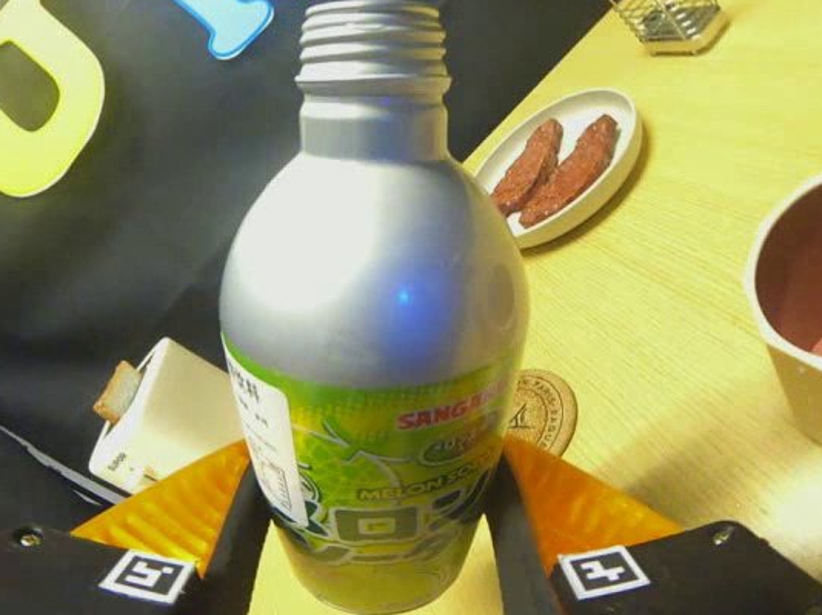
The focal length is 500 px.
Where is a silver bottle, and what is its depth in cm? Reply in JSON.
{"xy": [373, 283], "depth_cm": 7.9}
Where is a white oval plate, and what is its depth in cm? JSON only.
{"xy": [564, 163], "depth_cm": 46.7}
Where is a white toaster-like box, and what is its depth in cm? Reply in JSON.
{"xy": [165, 417], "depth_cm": 40.8}
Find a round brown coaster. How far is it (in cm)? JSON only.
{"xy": [547, 409], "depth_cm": 29.3}
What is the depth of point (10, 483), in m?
0.62
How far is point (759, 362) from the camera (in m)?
0.20
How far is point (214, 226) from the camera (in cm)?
69.4
